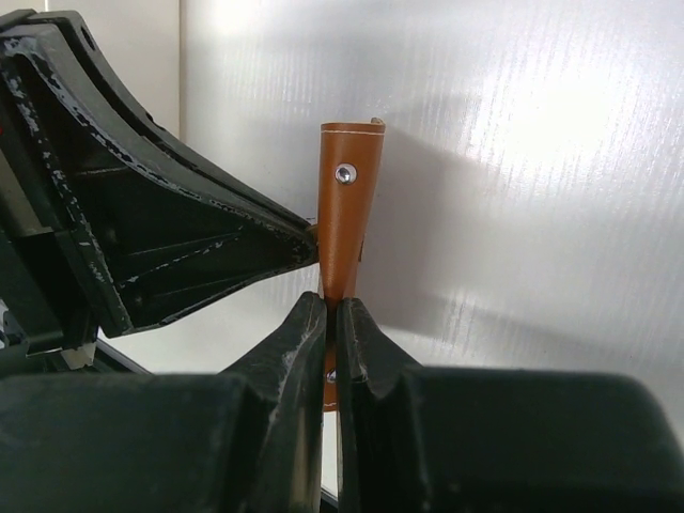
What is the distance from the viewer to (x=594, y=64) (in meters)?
0.155

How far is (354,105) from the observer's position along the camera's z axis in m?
0.207

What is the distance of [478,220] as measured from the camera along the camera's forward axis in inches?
7.23

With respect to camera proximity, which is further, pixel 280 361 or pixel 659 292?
pixel 659 292

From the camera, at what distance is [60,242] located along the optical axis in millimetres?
119

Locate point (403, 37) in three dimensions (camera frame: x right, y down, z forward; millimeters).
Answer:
(28, -103, 190)

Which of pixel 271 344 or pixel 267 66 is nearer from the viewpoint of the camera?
pixel 271 344

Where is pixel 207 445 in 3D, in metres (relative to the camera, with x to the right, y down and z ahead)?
(-0.009, 0.013, 0.028)

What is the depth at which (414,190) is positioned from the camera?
0.197m

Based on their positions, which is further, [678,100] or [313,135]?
[313,135]

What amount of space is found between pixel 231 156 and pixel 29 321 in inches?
6.19

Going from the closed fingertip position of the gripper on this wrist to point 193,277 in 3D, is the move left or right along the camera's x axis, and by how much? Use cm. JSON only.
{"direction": "left", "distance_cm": 5.3}

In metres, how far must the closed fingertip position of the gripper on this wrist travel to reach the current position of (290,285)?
0.097

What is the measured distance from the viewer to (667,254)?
0.151 meters

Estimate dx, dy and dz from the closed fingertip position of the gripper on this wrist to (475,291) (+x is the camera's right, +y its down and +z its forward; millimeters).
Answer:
(63, -4, 39)

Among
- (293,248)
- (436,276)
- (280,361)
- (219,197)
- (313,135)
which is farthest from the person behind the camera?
(313,135)

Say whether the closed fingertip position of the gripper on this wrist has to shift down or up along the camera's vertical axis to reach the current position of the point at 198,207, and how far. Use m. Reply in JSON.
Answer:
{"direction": "up", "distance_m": 0.036}

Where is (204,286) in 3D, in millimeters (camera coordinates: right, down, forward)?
(-52, 11, 156)

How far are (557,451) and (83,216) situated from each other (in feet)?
0.427

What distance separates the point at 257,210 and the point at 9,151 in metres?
0.076

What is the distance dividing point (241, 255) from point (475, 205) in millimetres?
104

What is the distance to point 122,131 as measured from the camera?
11.5cm

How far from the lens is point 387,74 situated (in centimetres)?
19.6

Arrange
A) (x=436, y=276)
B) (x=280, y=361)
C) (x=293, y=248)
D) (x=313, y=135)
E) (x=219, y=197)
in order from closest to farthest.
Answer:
(x=280, y=361), (x=219, y=197), (x=293, y=248), (x=436, y=276), (x=313, y=135)

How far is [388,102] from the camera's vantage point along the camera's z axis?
0.648 ft

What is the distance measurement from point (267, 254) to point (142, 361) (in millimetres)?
226

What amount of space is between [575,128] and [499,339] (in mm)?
94
